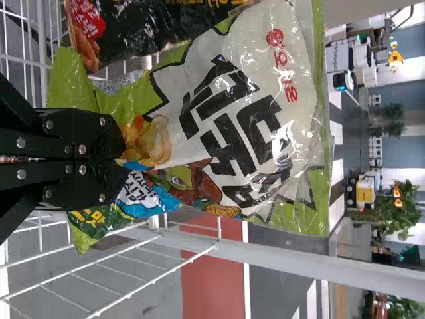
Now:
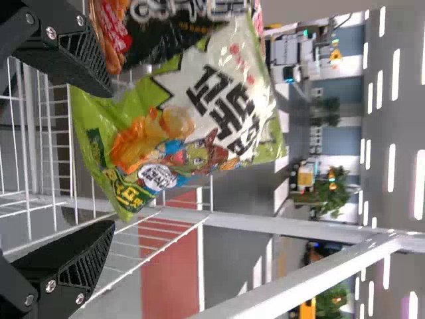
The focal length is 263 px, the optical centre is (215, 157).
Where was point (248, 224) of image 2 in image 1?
[263, 259]
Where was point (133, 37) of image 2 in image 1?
[107, 19]
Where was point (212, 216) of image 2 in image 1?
[218, 246]
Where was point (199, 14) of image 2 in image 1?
out of view
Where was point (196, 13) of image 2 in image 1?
out of view
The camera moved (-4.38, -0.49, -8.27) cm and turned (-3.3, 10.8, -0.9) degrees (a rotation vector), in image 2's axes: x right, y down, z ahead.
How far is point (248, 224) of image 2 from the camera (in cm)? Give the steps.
Match in image 1: (263, 259)
Lens distortion: small
With the camera's turn undone = (263, 259) rotated by (3.3, -10.8, 0.9) degrees = (211, 241)
Shift in x = 211 − 248 = -37 px
Pixels from centre = 211 − 215 = -4 px
Depth = (focal length × move right − pixels from centre × move ahead) / shift = (263 × (-4.38) − (-4) × (-8.27)) / (-37) = (-1151.94 − 33.08) / (-37) = -1185.02 / (-37) = 32.0 cm
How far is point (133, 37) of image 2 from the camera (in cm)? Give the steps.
Match in image 1: (107, 19)
Lens distortion: small
With the camera's turn undone = (107, 19) rotated by (3.3, -10.8, 0.9) degrees = (41, -19)
Shift in x = 41 − 133 = -92 px
Pixels from centre = 41 − 215 = -174 px
Depth = (focal length × move right − pixels from centre × move ahead) / shift = (263 × (-4.38) − (-174) × (-8.27)) / (-92) = (-1151.94 − 1438.98) / (-92) = -2590.92 / (-92) = 28.2 cm
